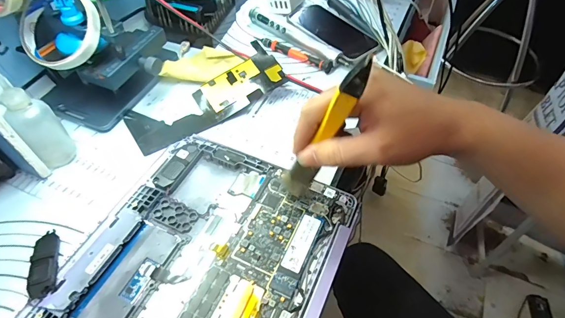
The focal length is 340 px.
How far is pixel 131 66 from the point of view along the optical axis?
1.297 ft

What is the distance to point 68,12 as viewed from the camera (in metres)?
0.358

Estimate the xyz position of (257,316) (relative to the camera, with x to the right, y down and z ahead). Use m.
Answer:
(-0.021, 0.131, 0.280)

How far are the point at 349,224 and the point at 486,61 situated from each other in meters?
1.453

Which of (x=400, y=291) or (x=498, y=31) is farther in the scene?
(x=498, y=31)

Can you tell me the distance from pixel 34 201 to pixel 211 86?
0.735 ft

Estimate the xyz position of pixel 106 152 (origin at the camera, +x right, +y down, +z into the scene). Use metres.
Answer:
(-0.198, -0.007, 0.388)

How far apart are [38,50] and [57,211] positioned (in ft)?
0.579

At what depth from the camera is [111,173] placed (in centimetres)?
37.1

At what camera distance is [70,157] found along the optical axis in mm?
377

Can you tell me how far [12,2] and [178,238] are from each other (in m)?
0.246

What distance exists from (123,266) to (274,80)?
27.0 centimetres

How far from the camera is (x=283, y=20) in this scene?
1.846ft

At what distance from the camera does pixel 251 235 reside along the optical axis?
0.324 meters

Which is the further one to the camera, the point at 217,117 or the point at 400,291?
the point at 400,291

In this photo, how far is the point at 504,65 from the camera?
4.531 feet

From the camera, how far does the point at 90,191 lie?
355 millimetres

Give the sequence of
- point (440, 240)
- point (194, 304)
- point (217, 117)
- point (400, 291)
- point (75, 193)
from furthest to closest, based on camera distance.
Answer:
point (440, 240), point (400, 291), point (217, 117), point (75, 193), point (194, 304)

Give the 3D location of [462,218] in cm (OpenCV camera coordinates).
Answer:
(55.5, 18.3, 102.7)

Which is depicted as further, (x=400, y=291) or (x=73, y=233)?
(x=400, y=291)

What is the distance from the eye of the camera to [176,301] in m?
0.288

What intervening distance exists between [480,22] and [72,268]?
1.587 m

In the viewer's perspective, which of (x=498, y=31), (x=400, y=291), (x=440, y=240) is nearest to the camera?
(x=400, y=291)
